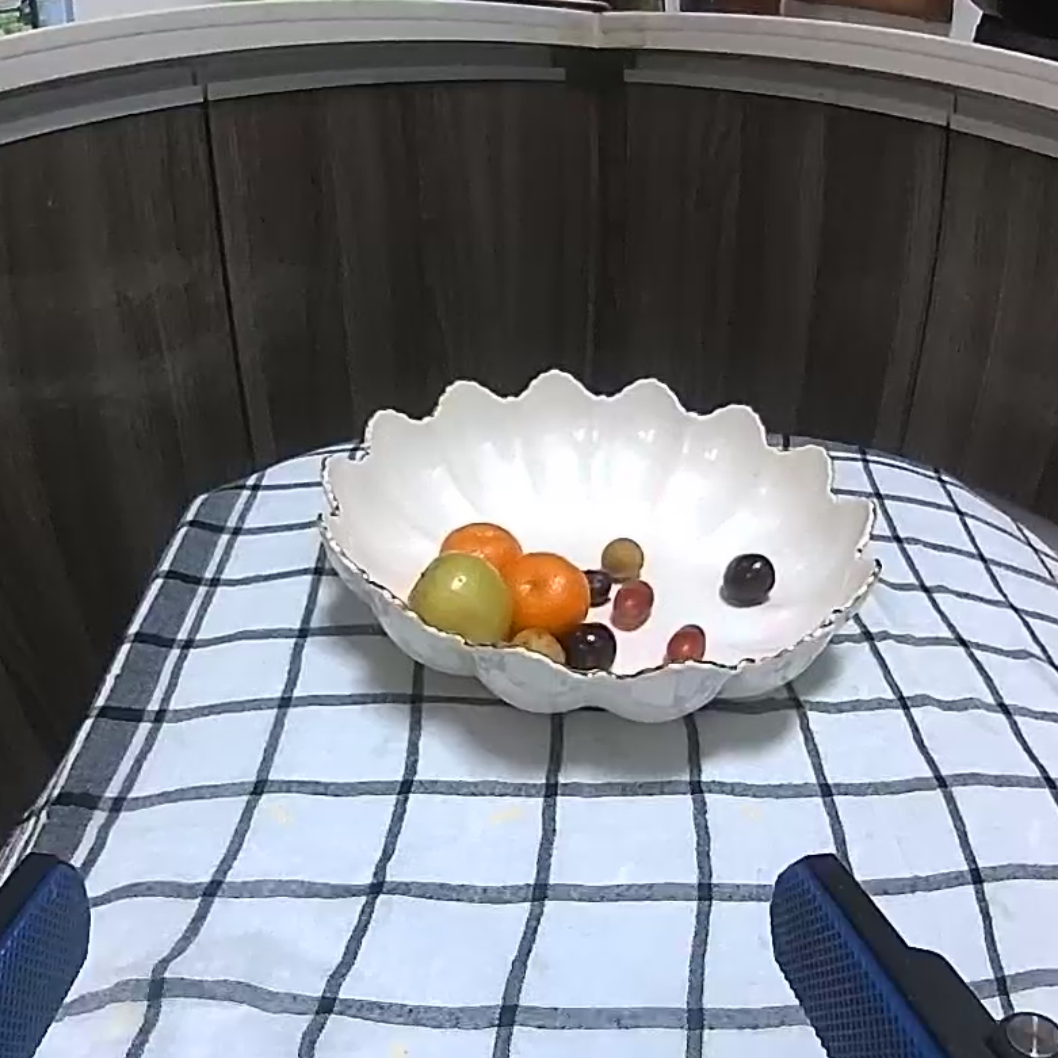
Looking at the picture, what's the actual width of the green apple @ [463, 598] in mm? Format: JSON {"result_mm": 45}
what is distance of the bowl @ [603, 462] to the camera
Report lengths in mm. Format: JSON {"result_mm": 505}
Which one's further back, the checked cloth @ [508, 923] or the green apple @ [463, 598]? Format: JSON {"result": "green apple"}
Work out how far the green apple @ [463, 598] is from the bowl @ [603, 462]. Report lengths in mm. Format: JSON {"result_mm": 200}
